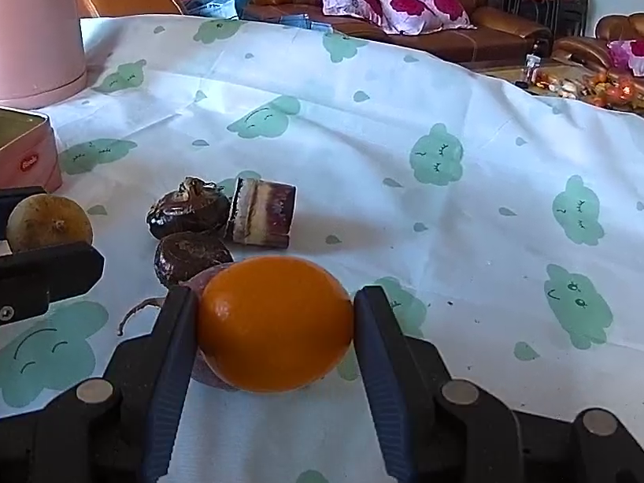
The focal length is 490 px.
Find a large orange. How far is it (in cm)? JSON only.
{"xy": [273, 319], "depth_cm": 10.7}
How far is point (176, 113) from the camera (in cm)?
42.5
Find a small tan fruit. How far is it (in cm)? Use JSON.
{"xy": [46, 220], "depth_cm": 13.8}
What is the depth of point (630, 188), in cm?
30.2
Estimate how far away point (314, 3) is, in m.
2.448
